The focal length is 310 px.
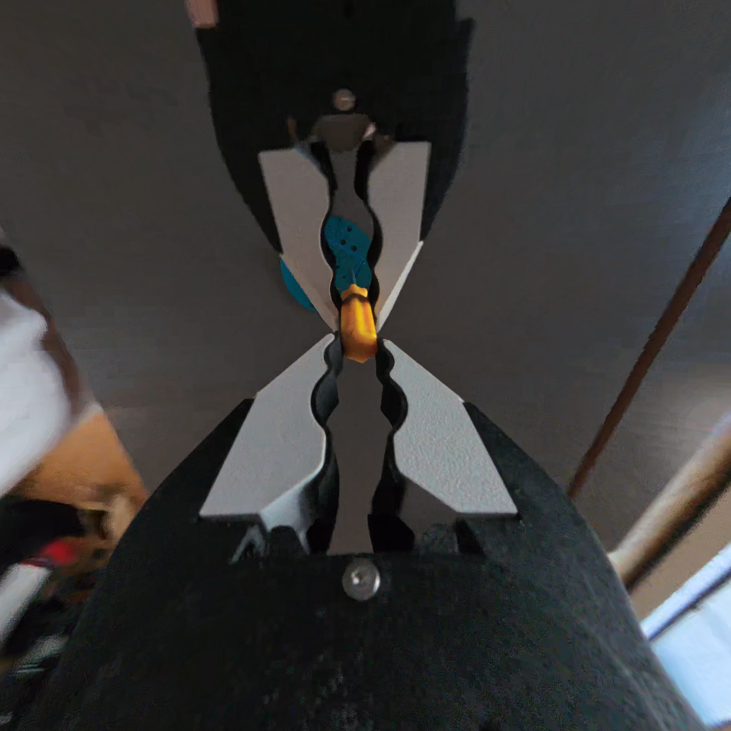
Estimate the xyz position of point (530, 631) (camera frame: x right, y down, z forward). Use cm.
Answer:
(2.4, 3.9, 4.5)

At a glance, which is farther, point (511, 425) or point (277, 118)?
point (511, 425)

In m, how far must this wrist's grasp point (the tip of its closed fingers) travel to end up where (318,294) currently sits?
0.034

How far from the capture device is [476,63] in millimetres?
202

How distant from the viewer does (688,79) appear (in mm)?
219

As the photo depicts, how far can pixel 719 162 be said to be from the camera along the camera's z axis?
0.820ft

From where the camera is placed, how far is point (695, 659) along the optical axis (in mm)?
3178

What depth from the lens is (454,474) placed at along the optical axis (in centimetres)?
7.2

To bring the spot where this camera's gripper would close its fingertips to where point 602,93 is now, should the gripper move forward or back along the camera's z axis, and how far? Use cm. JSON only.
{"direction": "forward", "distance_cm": 6.5}

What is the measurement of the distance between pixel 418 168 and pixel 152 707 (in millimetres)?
158

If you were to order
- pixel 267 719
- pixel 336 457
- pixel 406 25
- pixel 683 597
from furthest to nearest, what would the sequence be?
pixel 683 597
pixel 336 457
pixel 406 25
pixel 267 719

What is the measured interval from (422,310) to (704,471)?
370.8 cm

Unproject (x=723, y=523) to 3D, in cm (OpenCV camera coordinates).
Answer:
(303.6, 133.9, 260.3)

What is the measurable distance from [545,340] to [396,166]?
27.0cm

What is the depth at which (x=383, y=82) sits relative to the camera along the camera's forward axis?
0.339ft

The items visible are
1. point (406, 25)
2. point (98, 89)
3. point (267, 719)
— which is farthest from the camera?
point (98, 89)

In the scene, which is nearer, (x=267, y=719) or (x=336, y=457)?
(x=267, y=719)

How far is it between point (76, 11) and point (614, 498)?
76.4 centimetres

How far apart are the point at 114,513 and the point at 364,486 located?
224.3 cm

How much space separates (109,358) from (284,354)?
0.515 ft

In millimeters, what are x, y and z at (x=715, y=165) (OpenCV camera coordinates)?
(286, -163, 251)

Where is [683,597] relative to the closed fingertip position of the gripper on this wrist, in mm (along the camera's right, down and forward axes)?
(3194, 2338, 2925)

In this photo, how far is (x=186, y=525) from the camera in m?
0.062

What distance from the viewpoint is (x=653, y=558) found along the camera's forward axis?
3209mm

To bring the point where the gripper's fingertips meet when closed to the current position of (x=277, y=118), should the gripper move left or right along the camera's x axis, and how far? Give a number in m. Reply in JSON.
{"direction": "left", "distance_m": 0.030}

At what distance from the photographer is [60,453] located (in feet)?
5.875

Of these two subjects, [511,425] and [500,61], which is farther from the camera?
[511,425]
